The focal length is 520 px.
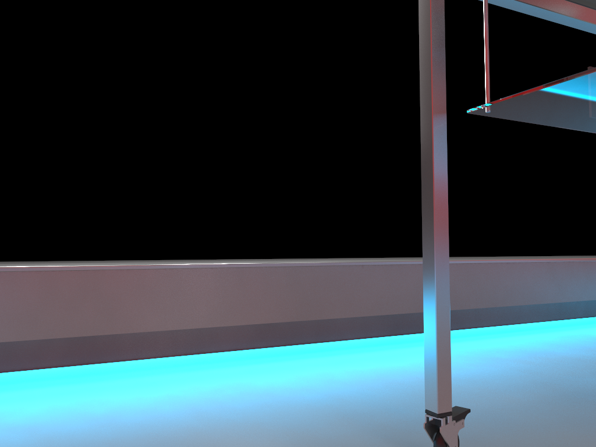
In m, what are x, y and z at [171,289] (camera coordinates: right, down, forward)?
(-0.30, 0.15, 1.21)

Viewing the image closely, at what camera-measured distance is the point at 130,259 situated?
1937 mm

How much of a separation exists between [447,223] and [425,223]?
0.10 ft

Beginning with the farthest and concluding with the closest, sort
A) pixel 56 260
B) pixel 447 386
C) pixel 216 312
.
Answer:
pixel 56 260 > pixel 216 312 > pixel 447 386

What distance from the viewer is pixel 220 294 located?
1.26m

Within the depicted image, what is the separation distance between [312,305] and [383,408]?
18.5 inches

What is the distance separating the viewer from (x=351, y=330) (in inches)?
65.1

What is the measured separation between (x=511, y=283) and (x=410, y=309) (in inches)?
16.8

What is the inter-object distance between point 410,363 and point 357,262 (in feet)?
1.00

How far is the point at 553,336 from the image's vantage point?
1705mm

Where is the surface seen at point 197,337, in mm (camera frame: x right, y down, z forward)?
(-278, 317, 1430)

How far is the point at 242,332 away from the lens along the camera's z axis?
1.49m

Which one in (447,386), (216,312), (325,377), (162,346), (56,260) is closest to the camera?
(447,386)

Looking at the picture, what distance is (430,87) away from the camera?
68 centimetres

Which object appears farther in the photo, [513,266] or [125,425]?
[513,266]

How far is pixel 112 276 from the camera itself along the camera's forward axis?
115 cm

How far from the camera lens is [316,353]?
56.2 inches

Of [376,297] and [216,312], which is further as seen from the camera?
[376,297]

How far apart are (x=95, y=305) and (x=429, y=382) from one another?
30.3 inches

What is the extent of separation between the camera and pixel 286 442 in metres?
0.77

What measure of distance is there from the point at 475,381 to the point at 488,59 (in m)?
0.71

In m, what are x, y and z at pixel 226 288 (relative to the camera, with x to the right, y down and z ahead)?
(-0.18, 0.16, 1.27)

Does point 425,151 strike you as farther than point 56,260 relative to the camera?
No
